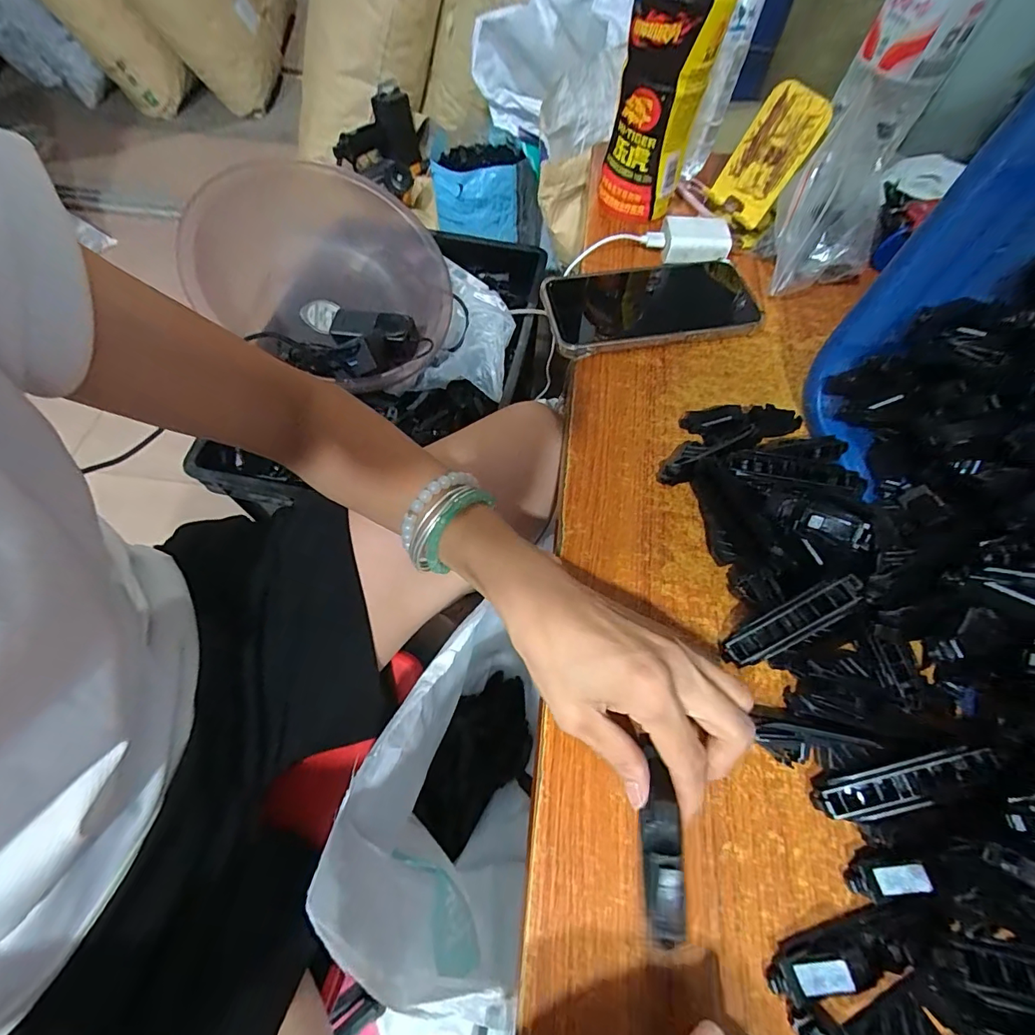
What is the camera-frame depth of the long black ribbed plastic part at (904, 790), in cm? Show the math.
Edges: (815, 806), (1000, 765)
Actual size across the view ≈ 8.8 cm
Size in pixels = √((1000 − 815)² + (806 − 765)²) = 189 px
Focal length ≈ 470 px
Distance from the camera = focal length × actual size / size in pixels = 470 × 8.8 / 189 = 21.9 cm
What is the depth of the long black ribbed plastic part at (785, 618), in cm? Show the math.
Edges: (725, 661), (863, 584)
Actual size across the view ≈ 8.5 cm
Size in pixels = √((863 − 725)² + (661 − 584)²) = 158 px
Distance from the camera = focal length × actual size / size in pixels = 470 × 8.5 / 158 = 25.3 cm
